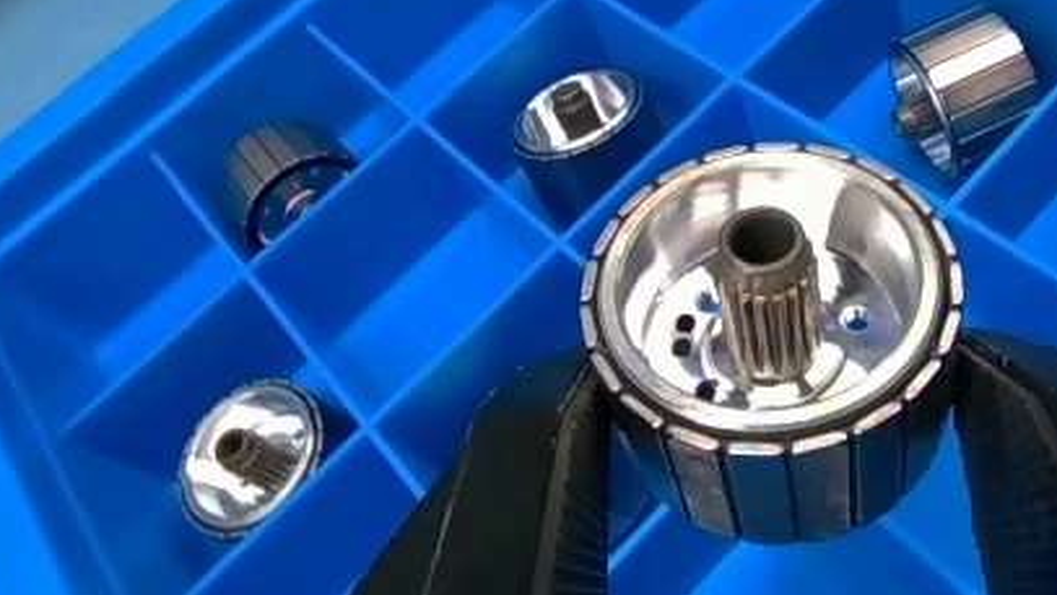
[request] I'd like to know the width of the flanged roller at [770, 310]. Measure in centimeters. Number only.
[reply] 4
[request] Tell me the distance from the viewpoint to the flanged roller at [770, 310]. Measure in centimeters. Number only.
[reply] 10
